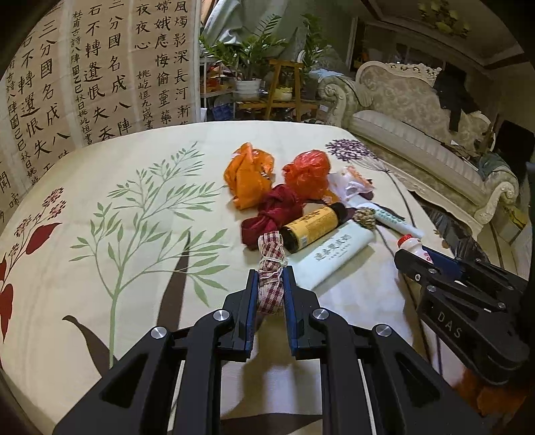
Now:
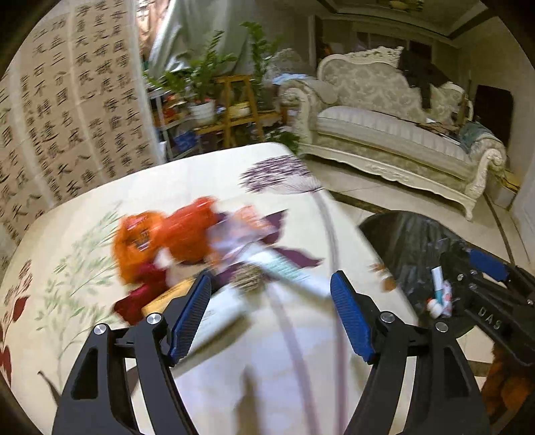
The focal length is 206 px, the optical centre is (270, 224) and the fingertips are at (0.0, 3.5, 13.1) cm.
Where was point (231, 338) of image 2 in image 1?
[361, 260]
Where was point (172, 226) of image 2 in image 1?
[306, 163]
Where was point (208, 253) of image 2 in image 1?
[326, 195]
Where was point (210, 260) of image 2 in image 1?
[328, 200]
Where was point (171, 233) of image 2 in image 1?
[305, 168]
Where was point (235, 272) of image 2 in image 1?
[357, 211]
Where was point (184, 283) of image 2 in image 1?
[321, 211]
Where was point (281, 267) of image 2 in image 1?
[386, 215]
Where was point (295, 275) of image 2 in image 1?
[399, 223]
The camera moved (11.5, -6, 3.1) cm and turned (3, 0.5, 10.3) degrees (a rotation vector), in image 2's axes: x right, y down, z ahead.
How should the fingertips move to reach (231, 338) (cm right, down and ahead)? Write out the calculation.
Match in image 1: (361, 260)
Lens distortion: too large to triangulate
Depth by eye: about 13.9 cm
Right of the camera: about -3.0 cm
Down from the camera: about 8.7 cm
From the fingertips = (right, down, depth) - fingertips = (-3.0, 8.7, 13.9) - (0.0, 3.5, 13.1) = (-3.0, 5.2, 0.8) cm
Would the fingertips close on that exact spot? no
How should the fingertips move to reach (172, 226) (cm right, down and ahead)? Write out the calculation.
Match in image 1: (306, 163)
Lens distortion: too large to triangulate
Depth by eye: about 17.3 cm
Right of the camera: about -8.9 cm
Down from the camera: about 0.2 cm
From the fingertips = (right, down, depth) - fingertips = (-8.9, 0.2, 17.3) - (0.0, 3.5, 13.1) = (-8.9, -3.3, 4.2) cm
Would the fingertips close on that exact spot? no
